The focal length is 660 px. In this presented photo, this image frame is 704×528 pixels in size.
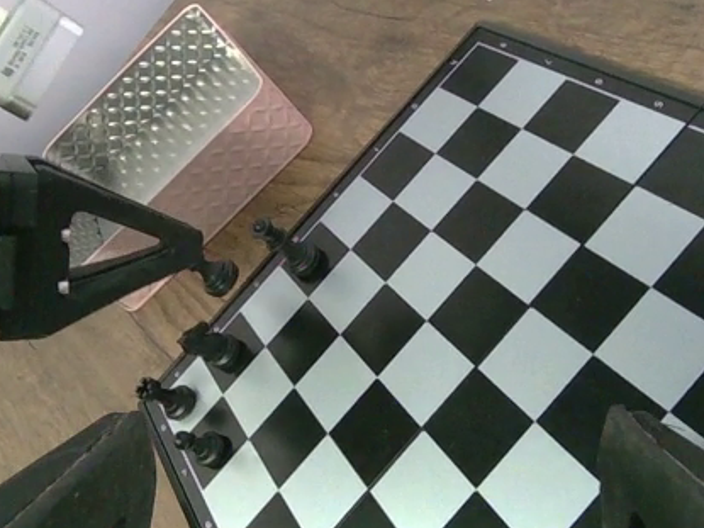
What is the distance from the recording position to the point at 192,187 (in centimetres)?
39.5

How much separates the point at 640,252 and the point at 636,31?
0.132 metres

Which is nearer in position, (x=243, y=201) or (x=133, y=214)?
(x=133, y=214)

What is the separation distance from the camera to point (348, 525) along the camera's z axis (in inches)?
10.28

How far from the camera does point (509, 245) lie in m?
0.276

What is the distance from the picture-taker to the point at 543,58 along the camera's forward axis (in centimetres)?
31.4

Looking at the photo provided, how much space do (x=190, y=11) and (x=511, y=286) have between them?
35.7cm

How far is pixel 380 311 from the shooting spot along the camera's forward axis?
0.299 m

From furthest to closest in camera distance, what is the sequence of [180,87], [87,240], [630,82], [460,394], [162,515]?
[180,87] > [87,240] > [162,515] > [630,82] > [460,394]

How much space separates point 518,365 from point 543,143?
0.337ft

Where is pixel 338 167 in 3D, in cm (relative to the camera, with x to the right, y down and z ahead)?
(-0.8, -5.7, 38.8)

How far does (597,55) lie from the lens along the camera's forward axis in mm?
317

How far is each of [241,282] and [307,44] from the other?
19.0 centimetres

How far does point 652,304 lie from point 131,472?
0.195 m

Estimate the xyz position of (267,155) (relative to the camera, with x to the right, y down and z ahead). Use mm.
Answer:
(-52, -67, 405)

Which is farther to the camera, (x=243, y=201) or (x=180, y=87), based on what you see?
(x=180, y=87)

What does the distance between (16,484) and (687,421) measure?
19.8cm

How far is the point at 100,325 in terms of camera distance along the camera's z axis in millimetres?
449

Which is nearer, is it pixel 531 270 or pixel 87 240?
pixel 531 270

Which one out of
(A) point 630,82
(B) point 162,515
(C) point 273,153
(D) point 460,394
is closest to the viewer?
(D) point 460,394

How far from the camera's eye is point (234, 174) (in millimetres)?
403

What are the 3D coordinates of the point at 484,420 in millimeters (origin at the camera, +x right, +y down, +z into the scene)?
(49, 57, 248)

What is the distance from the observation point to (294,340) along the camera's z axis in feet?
1.051
